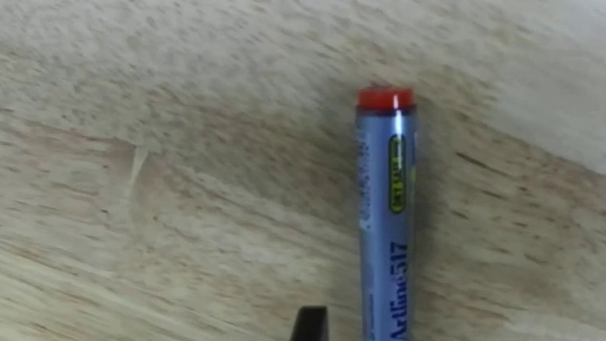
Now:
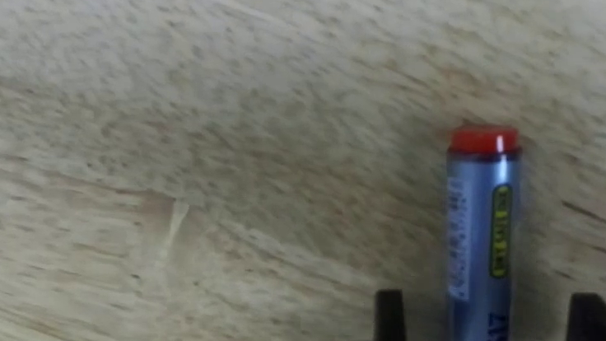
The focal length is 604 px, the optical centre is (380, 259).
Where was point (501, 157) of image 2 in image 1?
[397, 112]
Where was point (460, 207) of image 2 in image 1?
[365, 154]
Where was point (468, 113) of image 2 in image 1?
[375, 76]
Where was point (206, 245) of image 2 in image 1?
[162, 185]
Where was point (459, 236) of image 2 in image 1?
[364, 178]
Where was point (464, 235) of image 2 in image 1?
[368, 177]
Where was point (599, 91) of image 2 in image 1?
[483, 59]
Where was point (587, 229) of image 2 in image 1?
[478, 176]
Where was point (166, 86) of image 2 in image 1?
[126, 50]
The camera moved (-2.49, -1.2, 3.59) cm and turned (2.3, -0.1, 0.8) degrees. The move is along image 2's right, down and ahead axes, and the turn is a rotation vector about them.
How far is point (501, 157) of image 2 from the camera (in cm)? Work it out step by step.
Match in image 1: (397, 112)
Lens distortion: small
Without the rotation = (397, 112) rotated by (-2.3, 0.1, -0.8) degrees = (396, 137)
Shift in x = 396 − 501 = -105 px
Pixels from centre = 396 − 380 = 16 px
Depth = (focal length × move right − pixels from centre × move ahead) ÷ shift = (604 × (-2.49) − 16 × 3.59) ÷ (-105) = (-1503.96 − 57.44) ÷ (-105) = -1561.4 ÷ (-105) = 14.9 cm
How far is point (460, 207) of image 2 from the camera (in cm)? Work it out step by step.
Match in image 1: (365, 154)
Lens distortion: small
Without the rotation = (365, 154) rotated by (-2.3, 0.1, -0.8) degrees = (365, 179)
Shift in x = 365 − 460 = -95 px
Pixels from centre = 365 − 380 = -15 px
Depth = (focal length × move right − pixels from centre × move ahead) ÷ shift = (604 × (-2.49) − (-15) × 3.59) ÷ (-95) = (-1503.96 − (-53.85)) ÷ (-95) = -1450.11 ÷ (-95) = 15.3 cm
